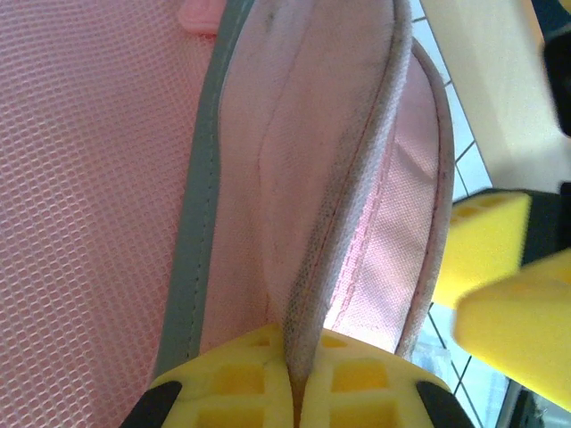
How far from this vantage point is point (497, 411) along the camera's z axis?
17.90 inches

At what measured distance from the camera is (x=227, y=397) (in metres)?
0.060

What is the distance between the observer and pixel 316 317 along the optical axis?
0.235ft

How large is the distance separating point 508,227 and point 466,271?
0.081 feet

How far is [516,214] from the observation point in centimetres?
14.0

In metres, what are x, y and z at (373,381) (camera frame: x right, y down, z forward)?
(0.017, 0.031, 0.066)

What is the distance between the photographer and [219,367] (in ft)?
0.228

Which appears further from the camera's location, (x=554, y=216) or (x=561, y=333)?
(x=554, y=216)

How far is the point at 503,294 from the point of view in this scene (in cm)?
8.9

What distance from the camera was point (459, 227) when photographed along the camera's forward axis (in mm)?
136

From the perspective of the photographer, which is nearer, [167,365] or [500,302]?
[500,302]

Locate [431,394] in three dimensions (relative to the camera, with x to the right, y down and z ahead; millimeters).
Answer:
(25, 31, 60)

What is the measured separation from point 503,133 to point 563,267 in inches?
22.81

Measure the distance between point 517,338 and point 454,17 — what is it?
60.9 cm

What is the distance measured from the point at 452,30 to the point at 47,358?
657 mm

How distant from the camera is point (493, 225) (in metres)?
0.139

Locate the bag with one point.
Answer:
[107,178]

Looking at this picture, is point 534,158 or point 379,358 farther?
point 534,158
